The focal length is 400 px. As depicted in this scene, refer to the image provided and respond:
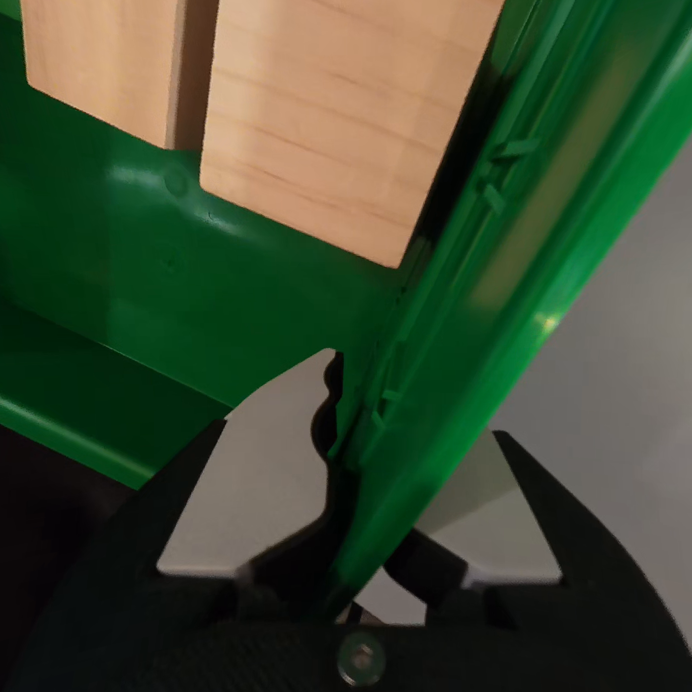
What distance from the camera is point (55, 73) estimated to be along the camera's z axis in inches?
4.27

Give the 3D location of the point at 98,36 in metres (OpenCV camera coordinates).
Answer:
(-0.057, -0.071, 0.102)

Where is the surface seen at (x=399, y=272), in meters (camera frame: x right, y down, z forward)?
(0.019, -0.025, 0.142)

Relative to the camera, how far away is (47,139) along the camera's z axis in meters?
0.165

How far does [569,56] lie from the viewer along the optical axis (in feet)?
0.212

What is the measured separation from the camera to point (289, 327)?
16.6 cm

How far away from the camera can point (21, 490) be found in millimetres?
322

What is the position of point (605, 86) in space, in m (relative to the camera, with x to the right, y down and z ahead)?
(0.031, -0.030, 0.049)

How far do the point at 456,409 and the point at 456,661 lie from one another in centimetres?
3.2

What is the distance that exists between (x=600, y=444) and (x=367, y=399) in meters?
0.111

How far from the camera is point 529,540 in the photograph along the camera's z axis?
0.066 m

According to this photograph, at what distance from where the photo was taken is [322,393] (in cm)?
10.6

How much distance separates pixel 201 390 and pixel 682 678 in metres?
0.186

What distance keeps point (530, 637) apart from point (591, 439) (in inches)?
5.41

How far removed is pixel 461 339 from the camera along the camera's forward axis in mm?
62

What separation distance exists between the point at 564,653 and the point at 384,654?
0.025 meters

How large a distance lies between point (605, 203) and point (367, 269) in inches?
4.21

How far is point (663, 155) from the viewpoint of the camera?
0.133 ft
